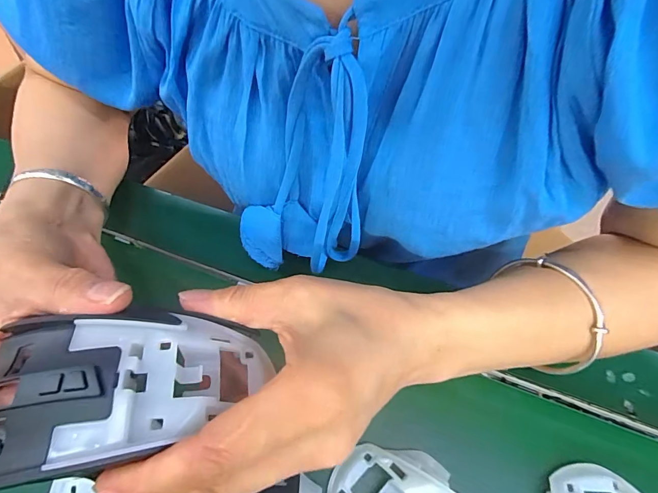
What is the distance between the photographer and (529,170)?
16.9cm

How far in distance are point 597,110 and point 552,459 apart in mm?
188

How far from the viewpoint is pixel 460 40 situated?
149 mm

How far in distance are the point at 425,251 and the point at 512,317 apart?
0.192ft

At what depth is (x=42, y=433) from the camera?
0.12m

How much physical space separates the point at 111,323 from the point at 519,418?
235 mm

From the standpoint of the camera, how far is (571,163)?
16.6cm

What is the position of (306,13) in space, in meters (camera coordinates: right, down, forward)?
(-0.010, -0.092, 0.156)

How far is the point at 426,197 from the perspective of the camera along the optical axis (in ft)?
0.63

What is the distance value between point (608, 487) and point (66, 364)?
0.862ft

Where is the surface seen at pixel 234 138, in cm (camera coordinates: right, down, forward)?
(-5.4, -6.0, 21.3)

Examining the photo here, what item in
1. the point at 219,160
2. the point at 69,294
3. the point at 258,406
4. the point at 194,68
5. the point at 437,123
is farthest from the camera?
the point at 219,160

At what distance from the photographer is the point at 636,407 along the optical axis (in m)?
0.23

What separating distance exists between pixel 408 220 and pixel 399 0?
0.327 feet

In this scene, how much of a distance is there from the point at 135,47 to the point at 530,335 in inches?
10.10

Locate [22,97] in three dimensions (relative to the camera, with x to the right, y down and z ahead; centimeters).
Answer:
(-24.4, -11.7, 28.8)

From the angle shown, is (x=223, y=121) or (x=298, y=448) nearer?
(x=298, y=448)

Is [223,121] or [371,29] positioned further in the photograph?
[223,121]

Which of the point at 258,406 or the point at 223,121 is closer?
the point at 258,406

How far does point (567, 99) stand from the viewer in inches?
5.80

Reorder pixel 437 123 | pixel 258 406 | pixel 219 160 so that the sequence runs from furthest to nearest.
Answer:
pixel 219 160, pixel 437 123, pixel 258 406

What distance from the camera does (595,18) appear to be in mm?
127

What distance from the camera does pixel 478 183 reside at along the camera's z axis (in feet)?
0.60
